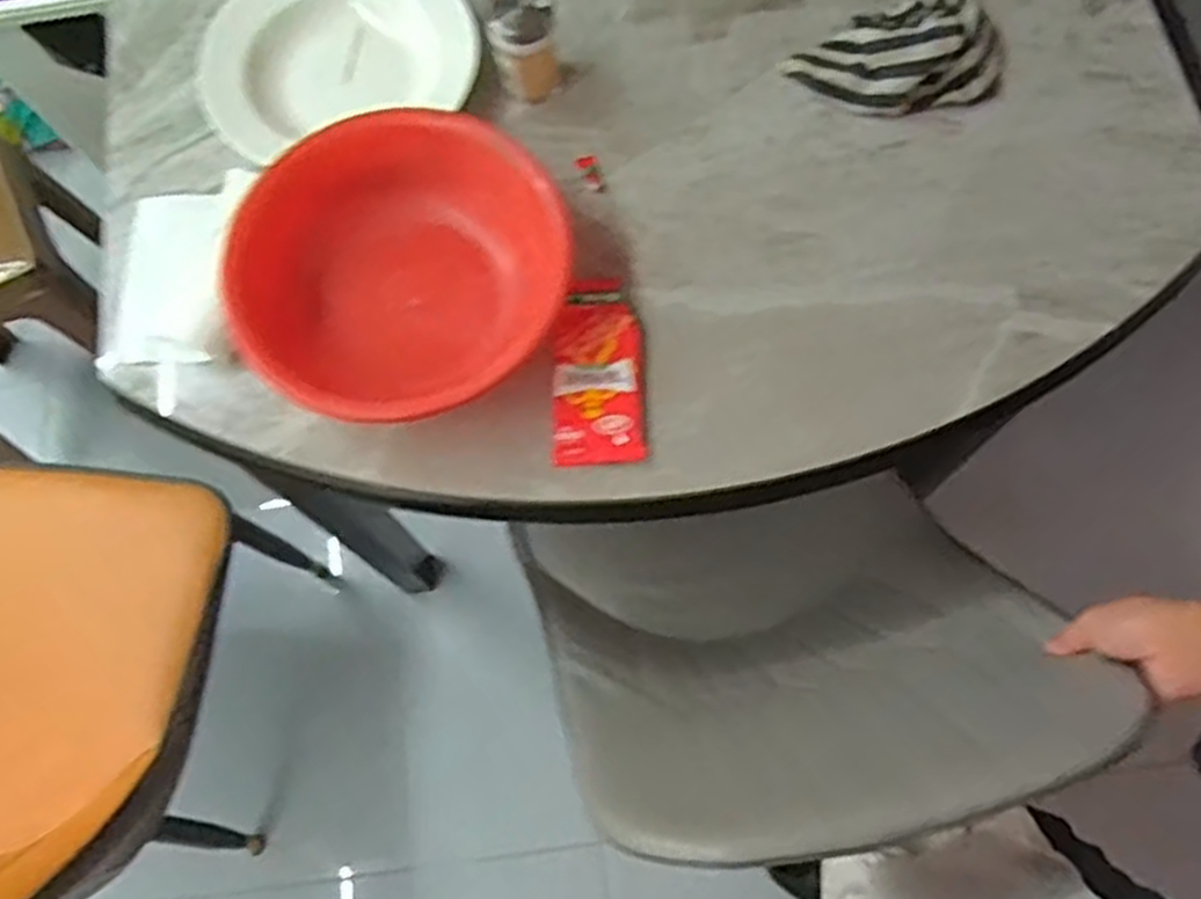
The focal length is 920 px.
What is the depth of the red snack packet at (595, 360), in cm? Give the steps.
Opposite edges: (592, 279), (600, 465)
True size ~ 13.0 cm
Size in the image = sqrt((600 - 592)**2 + (465 - 279)**2) = 186 px
Distance = focal length * true size / size in the image = 920 * 13.0 / 186 = 64.3 cm
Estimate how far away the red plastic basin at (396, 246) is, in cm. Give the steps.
Opposite edges: (220, 264), (572, 264)
True size ~ 24.7 cm
Size in the image = 572 - 220 = 352 px
Distance = focal length * true size / size in the image = 920 * 24.7 / 352 = 64.6 cm
